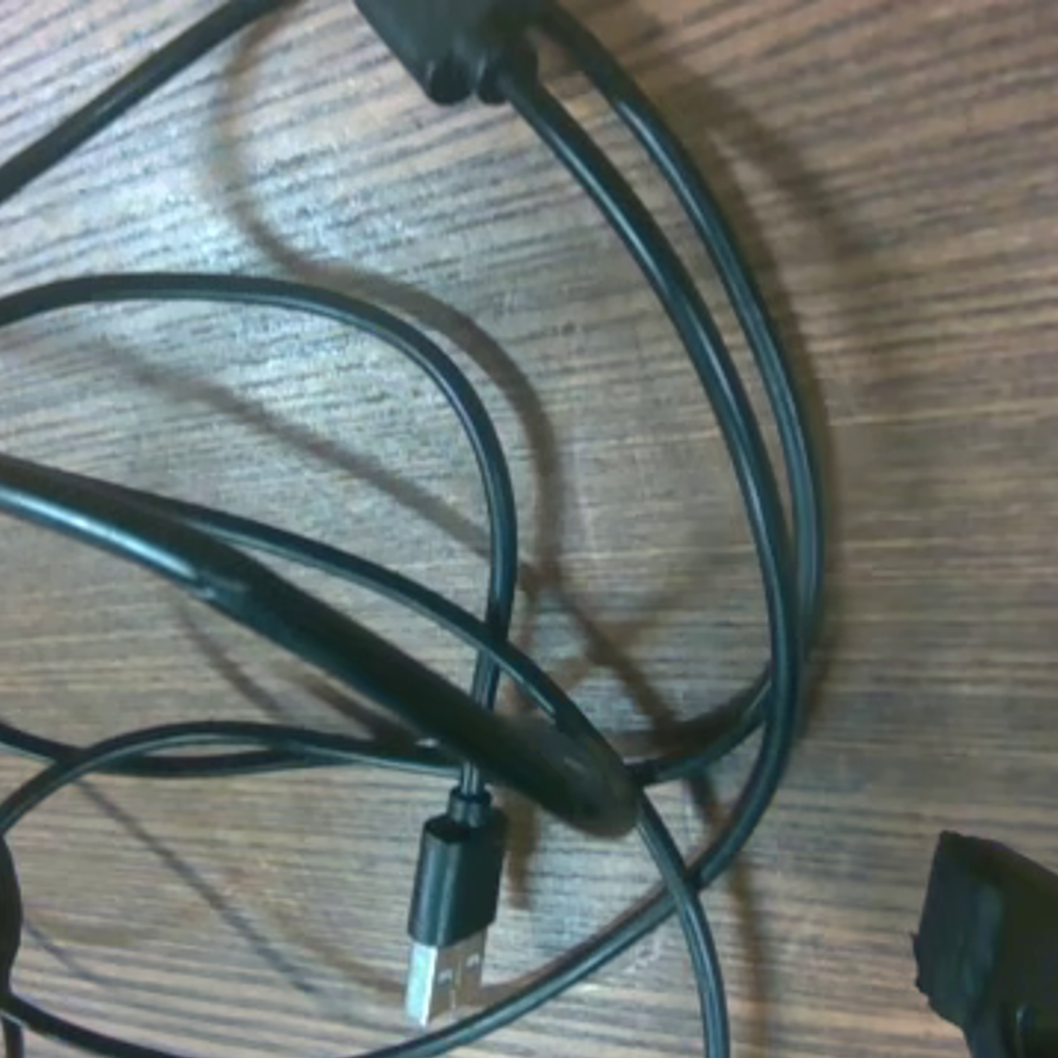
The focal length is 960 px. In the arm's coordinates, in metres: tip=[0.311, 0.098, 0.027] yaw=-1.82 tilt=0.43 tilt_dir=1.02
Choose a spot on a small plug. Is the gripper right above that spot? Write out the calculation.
Small plug: at (465, 837)
Going straight down, the gripper lands at: (599, 712)
Gap right in the image ≈ -0.014 m
Gap up in the image ≈ -0.017 m
Image right, in the arm's axes = (cos(yaw), sin(yaw)) = (cos(-1.82), sin(-1.82)) = (-0.247, -0.969)
Image up, in the arm's axes = (-sin(yaw), cos(yaw)) = (0.969, -0.247)
Move = gap right × image right + gap up × image up = -0.014 × (-0.247, -0.969) + (-0.017) × (0.969, -0.247) = (-0.013, 0.018) m
New position = tip + move = (0.311, 0.098) + (-0.013, 0.018) = (0.298, 0.116) m
Length of the move = √((-0.013)² + 0.018²) = 0.022 m
Lined up (within 0.02 m)? 0.022 ≥ 0.02, so no
